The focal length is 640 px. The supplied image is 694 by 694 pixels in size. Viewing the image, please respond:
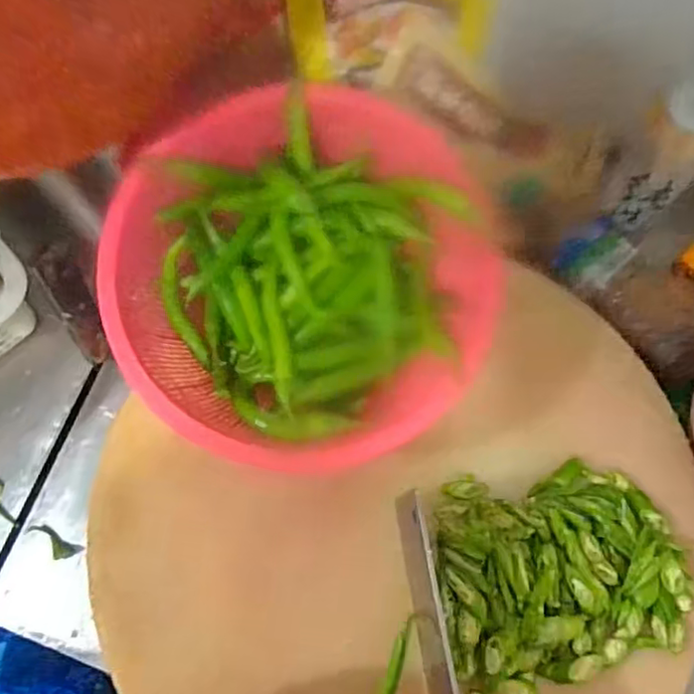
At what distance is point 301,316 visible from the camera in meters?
0.472

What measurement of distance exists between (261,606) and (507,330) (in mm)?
281

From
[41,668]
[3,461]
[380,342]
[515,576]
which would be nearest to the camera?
[515,576]

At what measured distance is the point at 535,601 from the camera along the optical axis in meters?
0.445

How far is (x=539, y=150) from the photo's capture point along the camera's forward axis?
0.595 metres

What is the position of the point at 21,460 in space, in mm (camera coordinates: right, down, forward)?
(-286, 100, 557)

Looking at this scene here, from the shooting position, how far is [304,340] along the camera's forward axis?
0.473 metres

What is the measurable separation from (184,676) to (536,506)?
29.1cm

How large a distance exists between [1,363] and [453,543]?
1.383 ft

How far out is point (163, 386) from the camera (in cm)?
43.7

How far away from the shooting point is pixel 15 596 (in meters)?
0.526

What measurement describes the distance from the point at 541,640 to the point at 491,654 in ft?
0.123

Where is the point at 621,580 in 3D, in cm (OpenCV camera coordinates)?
(20.2, 17.1, 45.7)

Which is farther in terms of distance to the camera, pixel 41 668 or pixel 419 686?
pixel 41 668

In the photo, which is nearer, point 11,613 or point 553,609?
point 553,609

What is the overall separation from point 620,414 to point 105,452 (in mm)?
409

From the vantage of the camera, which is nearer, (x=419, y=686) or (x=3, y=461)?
(x=419, y=686)

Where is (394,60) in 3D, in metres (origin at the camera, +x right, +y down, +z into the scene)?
(0.042, -0.254, 0.579)

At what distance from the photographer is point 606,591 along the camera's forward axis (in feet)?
1.495

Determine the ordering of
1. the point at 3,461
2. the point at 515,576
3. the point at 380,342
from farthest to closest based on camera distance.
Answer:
the point at 3,461 → the point at 380,342 → the point at 515,576

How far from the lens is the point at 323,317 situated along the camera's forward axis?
0.478 meters

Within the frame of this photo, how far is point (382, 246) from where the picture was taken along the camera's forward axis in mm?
487

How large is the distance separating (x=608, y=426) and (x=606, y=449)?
0.019 meters
